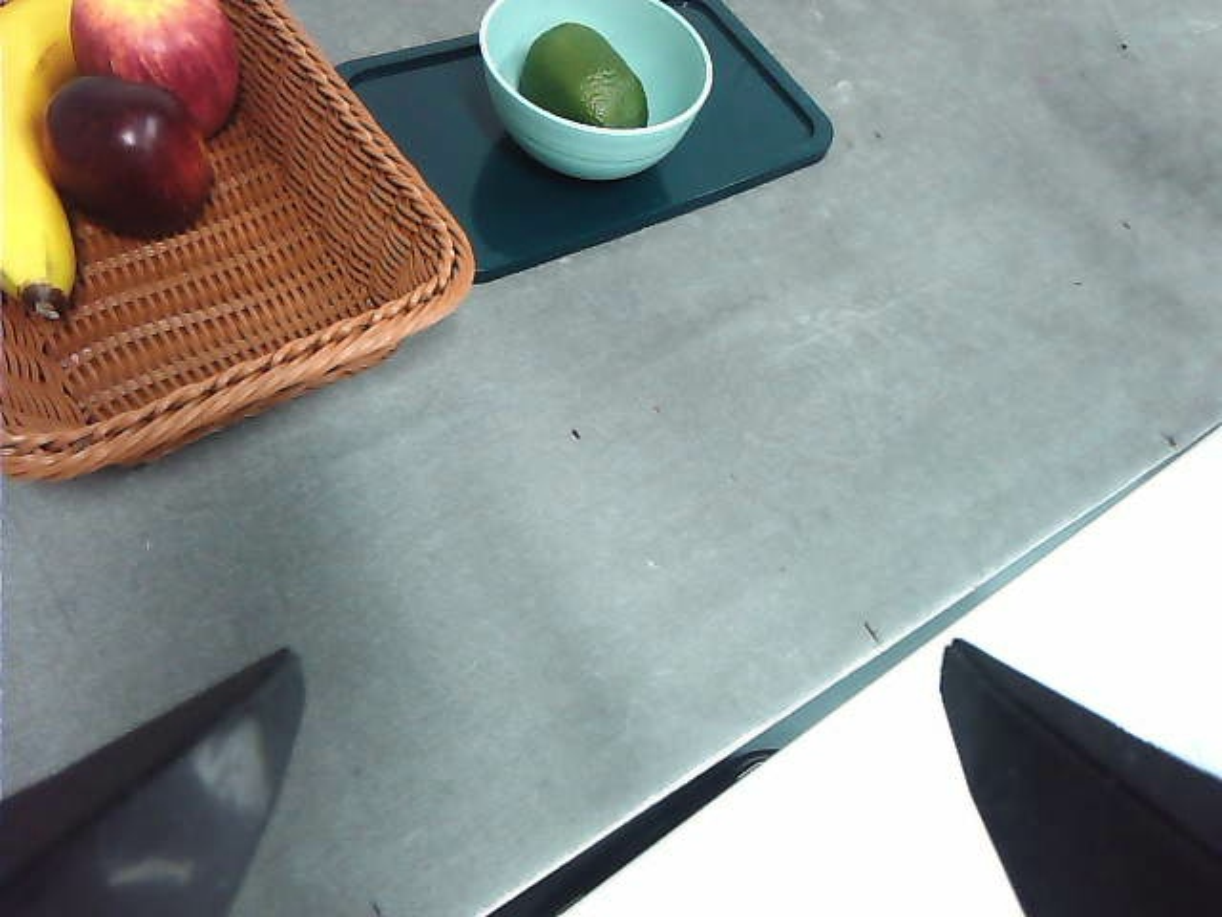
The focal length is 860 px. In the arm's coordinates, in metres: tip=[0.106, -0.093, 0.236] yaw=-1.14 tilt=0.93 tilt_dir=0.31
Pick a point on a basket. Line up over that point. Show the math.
Basket: at (289, 289)
Where the gripper would land: (534, 875)
Error right in the image ≈ -0.126 m
Error up in the image ≈ 0.241 m
Image right, in the arm's axes = (cos(yaw), sin(yaw)) = (cos(-1.14), sin(-1.14)) = (0.418, -0.909)
Image up, in the arm's axes = (-sin(yaw), cos(yaw)) = (0.909, 0.418)
Move = error right × image right + error up × image up = -0.126 × (0.418, -0.909) + 0.241 × (0.909, 0.418) = (0.166, 0.215) m
New position = tip + move = (0.106, -0.093) + (0.166, 0.215) = (0.272, 0.122) m
Distance to move = √(0.166² + 0.215²) = 0.272 m
Lined up already (within 0.02 m)? 0.272 ≥ 0.02, so no
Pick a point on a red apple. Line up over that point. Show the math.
Red apple: at (161, 46)
Where the gripper would land: (534, 875)
Error right in the image ≈ -0.183 m
Error up in the image ≈ 0.315 m
Image right, in the arm's axes = (cos(yaw), sin(yaw)) = (cos(-1.14), sin(-1.14)) = (0.418, -0.909)
Image up, in the arm's axes = (-sin(yaw), cos(yaw)) = (0.909, 0.418)
Move = error right × image right + error up × image up = -0.183 × (0.418, -0.909) + 0.315 × (0.909, 0.418) = (0.210, 0.298) m
New position = tip + move = (0.106, -0.093) + (0.210, 0.298) = (0.316, 0.205) m
Distance to move = √(0.210² + 0.298²) = 0.365 m
Lined up already (within 0.02 m)? 0.365 ≥ 0.02, so no
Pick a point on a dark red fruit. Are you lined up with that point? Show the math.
Dark red fruit: at (125, 149)
Where the gripper would land: (534, 875)
Error right in the image ≈ -0.184 m
Error up in the image ≈ 0.257 m
Image right, in the arm's axes = (cos(yaw), sin(yaw)) = (cos(-1.14), sin(-1.14)) = (0.418, -0.909)
Image up, in the arm's axes = (-sin(yaw), cos(yaw)) = (0.909, 0.418)
Move = error right × image right + error up × image up = -0.184 × (0.418, -0.909) + 0.257 × (0.909, 0.418) = (0.157, 0.275) m
New position = tip + move = (0.106, -0.093) + (0.157, 0.275) = (0.263, 0.182) m
Distance to move = √(0.157² + 0.275²) = 0.317 m
Lined up (within 0.02 m)? 0.317 ≥ 0.02, so no
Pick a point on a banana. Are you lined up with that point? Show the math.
Banana: at (25, 172)
Where the gripper would land: (534, 875)
Error right in the image ≈ -0.226 m
Error up in the image ≈ 0.253 m
Image right, in the arm's axes = (cos(yaw), sin(yaw)) = (cos(-1.14), sin(-1.14)) = (0.418, -0.909)
Image up, in the arm's axes = (-sin(yaw), cos(yaw)) = (0.909, 0.418)
Move = error right × image right + error up × image up = -0.226 × (0.418, -0.909) + 0.253 × (0.909, 0.418) = (0.136, 0.311) m
New position = tip + move = (0.106, -0.093) + (0.136, 0.311) = (0.242, 0.218) m
Distance to move = √(0.136² + 0.311²) = 0.339 m
Lined up (within 0.02 m)? 0.339 ≥ 0.02, so no
